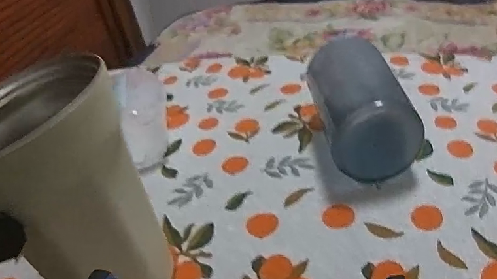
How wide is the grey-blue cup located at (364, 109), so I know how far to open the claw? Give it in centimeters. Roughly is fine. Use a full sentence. The breadth of the grey-blue cup located at (364, 109) is about 6 centimeters.
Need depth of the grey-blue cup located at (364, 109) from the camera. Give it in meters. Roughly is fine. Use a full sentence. In this image, the depth of the grey-blue cup located at (364, 109) is roughly 0.23 meters.
